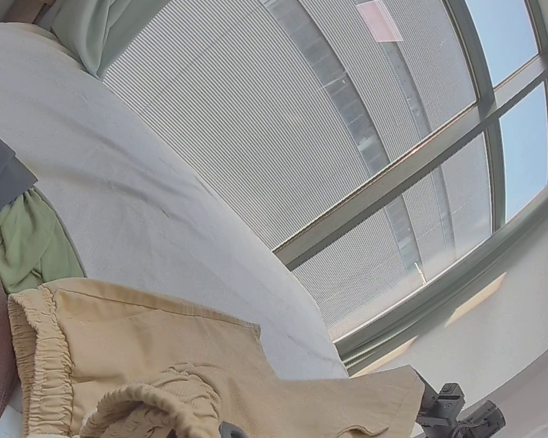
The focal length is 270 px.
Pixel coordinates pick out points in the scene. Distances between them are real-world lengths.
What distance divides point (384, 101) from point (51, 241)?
5.148 ft

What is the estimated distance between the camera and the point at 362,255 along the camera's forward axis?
5.674 feet

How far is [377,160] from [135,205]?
55.90 inches

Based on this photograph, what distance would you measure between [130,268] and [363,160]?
57.07 inches

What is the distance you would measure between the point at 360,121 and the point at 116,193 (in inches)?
51.54

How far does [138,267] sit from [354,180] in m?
1.43

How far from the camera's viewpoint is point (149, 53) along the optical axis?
3.101ft

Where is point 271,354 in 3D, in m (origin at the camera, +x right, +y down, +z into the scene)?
(0.003, 0.287, 0.545)

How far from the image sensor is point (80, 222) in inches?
11.18

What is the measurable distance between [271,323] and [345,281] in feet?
4.01

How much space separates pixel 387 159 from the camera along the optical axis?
1579mm

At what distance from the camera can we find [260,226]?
4.974 feet

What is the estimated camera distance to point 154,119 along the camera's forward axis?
1.07 metres

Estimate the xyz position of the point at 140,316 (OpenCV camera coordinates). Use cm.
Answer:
(-14.1, 10.2, 25.4)

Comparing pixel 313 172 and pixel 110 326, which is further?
pixel 313 172

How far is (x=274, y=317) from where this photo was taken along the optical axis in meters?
0.73

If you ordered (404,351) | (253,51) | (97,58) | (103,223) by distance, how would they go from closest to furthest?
1. (103,223)
2. (97,58)
3. (253,51)
4. (404,351)

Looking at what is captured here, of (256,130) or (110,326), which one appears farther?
(256,130)

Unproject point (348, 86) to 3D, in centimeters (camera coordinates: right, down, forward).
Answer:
(37.0, -63.5, 130.7)

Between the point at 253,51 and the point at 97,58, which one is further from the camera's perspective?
the point at 253,51

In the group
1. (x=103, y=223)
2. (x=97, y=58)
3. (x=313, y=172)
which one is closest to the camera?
(x=103, y=223)

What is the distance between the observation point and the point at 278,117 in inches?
49.65

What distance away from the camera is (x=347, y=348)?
6.297 feet
